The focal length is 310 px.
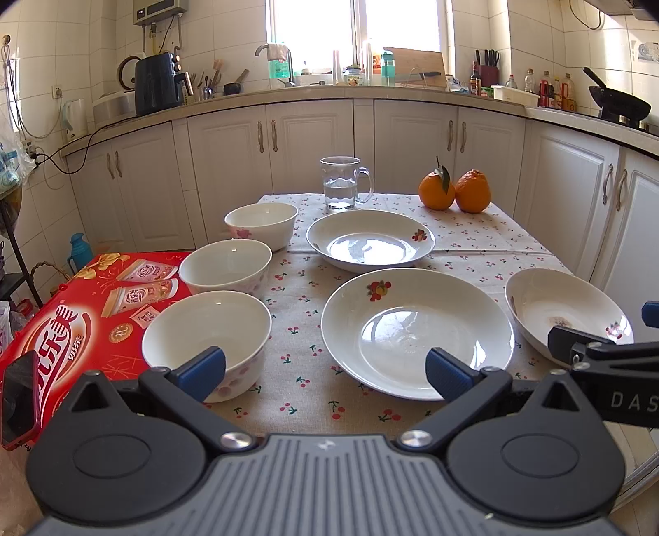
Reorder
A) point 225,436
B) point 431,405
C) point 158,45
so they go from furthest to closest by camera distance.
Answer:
point 158,45 > point 431,405 > point 225,436

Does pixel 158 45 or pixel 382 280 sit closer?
pixel 382 280

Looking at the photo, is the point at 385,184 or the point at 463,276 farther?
the point at 385,184

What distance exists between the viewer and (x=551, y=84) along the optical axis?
3.573 ft

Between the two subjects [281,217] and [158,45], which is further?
[158,45]

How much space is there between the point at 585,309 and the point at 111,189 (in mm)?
1878

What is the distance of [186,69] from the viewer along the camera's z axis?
1.369 metres

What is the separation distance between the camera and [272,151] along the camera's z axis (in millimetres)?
1251

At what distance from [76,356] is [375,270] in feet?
1.349

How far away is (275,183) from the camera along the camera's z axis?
133.2 centimetres

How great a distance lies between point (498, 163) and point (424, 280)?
1264 mm

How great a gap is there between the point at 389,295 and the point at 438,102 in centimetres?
116.3

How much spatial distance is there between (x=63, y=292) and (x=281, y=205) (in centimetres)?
44.9

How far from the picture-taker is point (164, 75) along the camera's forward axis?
3.486 ft

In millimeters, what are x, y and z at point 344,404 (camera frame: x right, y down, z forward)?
(15, 101, 229)

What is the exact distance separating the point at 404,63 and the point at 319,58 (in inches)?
19.34

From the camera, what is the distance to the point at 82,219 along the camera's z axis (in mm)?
1391

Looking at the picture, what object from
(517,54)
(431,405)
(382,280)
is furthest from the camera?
(517,54)

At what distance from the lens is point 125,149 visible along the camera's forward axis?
120.2 centimetres

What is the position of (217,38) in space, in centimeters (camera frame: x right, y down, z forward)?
(-63.1, -138.9, 129.8)

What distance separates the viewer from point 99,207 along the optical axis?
136.1 cm

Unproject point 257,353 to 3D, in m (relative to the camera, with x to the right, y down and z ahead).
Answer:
(-0.049, 0.054, 0.209)

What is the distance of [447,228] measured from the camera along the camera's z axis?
525 millimetres
